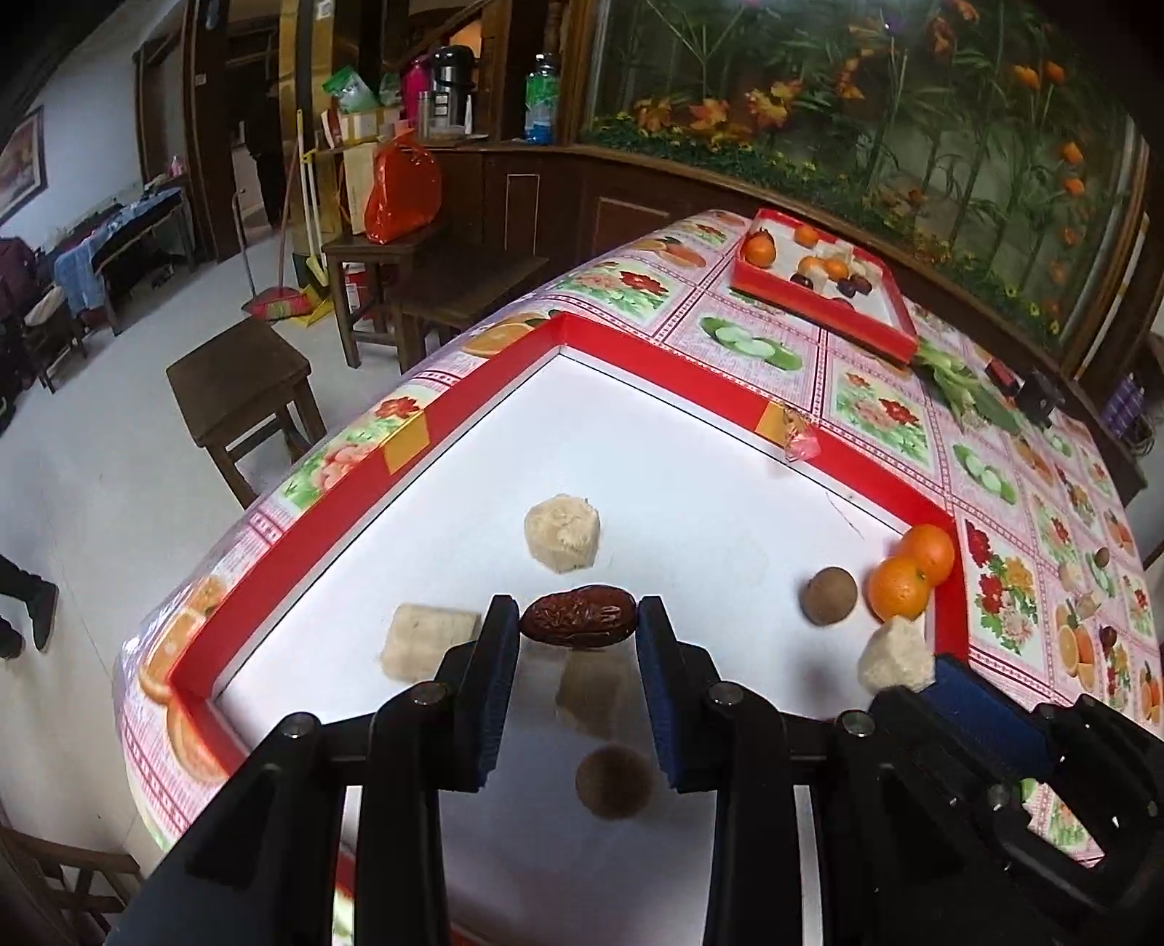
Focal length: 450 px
Comparing the pale fruit chunk at [564, 523] and the red tray at [887, 330], the smaller distance from the camera belongs to the pale fruit chunk.
In the real scene, the brown round fruit at [830, 592] and the pale fruit chunk at [564, 523] are separated by 10.0 centimeters, point to point.
